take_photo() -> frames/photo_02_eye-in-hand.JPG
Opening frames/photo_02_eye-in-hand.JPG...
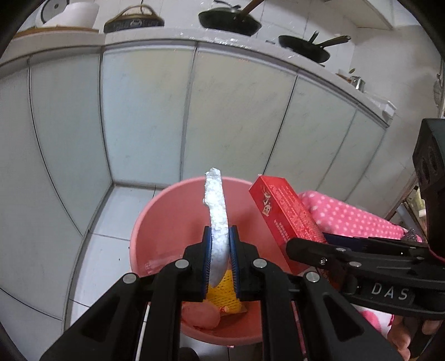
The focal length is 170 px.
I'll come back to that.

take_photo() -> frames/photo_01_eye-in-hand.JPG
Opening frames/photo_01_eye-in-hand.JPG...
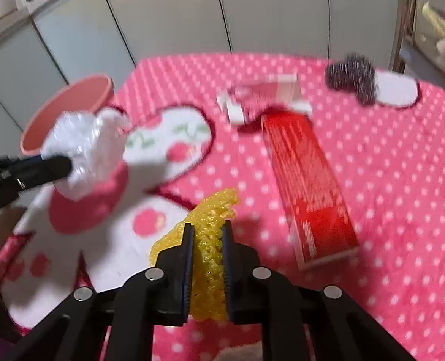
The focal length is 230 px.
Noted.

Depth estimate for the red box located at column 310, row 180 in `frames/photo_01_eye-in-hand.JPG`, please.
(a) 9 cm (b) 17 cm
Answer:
b
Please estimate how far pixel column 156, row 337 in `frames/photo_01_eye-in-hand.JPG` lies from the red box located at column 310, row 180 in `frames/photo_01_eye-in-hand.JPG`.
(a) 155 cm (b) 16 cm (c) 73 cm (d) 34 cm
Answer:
b
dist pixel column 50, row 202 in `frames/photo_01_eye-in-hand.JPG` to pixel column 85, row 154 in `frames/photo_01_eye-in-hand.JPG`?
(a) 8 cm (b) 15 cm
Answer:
b
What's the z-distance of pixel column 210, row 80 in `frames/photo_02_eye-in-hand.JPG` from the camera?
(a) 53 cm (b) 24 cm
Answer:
a
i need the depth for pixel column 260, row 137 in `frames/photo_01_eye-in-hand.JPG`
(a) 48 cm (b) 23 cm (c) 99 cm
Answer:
b
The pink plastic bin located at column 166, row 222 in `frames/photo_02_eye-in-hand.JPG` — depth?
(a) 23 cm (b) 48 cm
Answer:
a
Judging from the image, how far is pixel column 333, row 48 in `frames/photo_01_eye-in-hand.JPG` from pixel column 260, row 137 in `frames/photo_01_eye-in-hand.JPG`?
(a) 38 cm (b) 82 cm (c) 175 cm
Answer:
b
